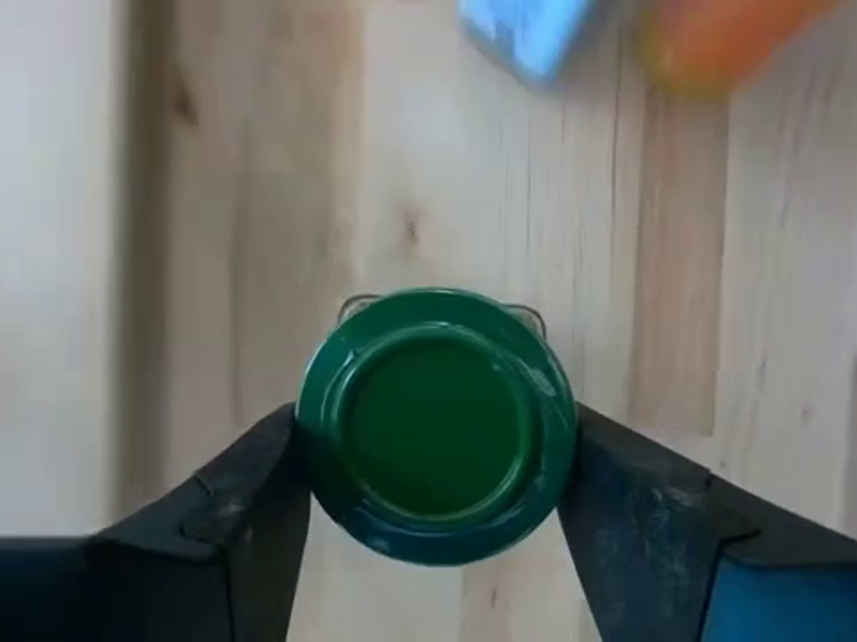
(1) will need to grip the green-capped jar at [434, 425], how wide is it
Measure in centimeters. Reply in plain English.
Solution: For the green-capped jar at [434, 425], the width is 4.1 centimeters.
